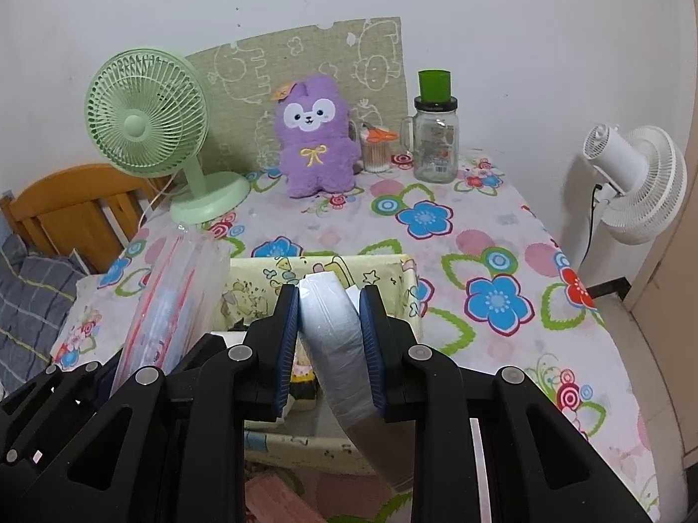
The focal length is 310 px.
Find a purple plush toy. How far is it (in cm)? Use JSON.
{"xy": [318, 151], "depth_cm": 50.9}
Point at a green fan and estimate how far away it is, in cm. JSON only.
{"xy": [146, 117], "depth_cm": 37.7}
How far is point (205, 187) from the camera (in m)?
0.575
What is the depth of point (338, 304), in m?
0.117
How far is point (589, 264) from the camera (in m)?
0.839
